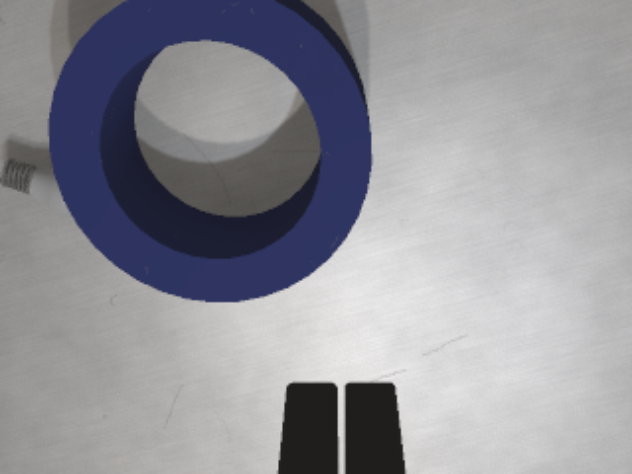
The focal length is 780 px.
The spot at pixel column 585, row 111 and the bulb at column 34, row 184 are 218 mm apart.
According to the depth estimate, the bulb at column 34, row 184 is 311 mm from the camera.
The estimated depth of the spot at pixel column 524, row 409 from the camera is 357 mm.
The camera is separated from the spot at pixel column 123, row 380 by 359 mm.
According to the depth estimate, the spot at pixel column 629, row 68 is 304 mm from the camera.
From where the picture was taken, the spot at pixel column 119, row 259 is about 286 mm away.
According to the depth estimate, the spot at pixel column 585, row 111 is 310 mm from the camera.
